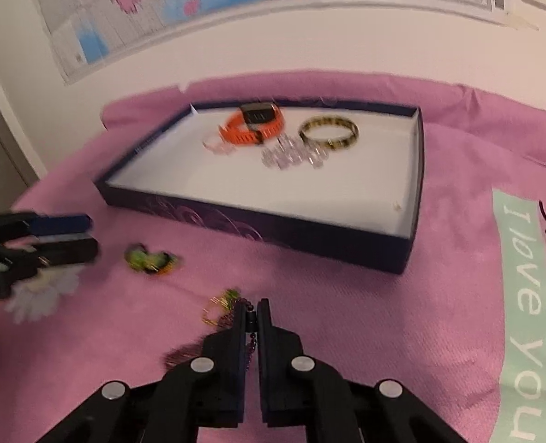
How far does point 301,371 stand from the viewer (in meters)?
0.072

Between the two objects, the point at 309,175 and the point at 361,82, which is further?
the point at 361,82

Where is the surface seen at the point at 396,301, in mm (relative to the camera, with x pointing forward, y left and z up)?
(143, -69, -43)

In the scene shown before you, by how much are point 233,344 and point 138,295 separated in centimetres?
12.3

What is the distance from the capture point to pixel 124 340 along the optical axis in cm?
15.2

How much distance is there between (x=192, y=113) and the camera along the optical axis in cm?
37.0

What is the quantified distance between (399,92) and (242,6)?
24.2 centimetres

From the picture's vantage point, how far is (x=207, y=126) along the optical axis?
0.359 metres

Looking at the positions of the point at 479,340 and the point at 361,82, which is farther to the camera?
the point at 361,82

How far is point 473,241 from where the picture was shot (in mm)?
159

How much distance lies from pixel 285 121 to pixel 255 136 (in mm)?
51

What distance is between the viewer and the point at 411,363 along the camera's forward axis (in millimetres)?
115

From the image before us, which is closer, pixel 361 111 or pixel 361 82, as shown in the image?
pixel 361 111

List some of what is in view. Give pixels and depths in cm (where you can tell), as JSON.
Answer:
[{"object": "orange watch", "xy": [254, 121]}, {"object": "gold bangle", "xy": [330, 134]}, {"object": "purple bead bracelet", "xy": [182, 352]}, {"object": "green-bead bracelet", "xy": [150, 260]}, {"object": "navy tray", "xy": [260, 232], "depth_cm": 18.5}, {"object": "clear bead bracelet", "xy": [293, 156]}]

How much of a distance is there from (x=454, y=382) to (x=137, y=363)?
176 millimetres

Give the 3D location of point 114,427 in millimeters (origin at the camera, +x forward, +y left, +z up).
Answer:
(44, 36, -47)

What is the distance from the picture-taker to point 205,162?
0.947ft

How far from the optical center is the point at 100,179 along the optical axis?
10.38 inches
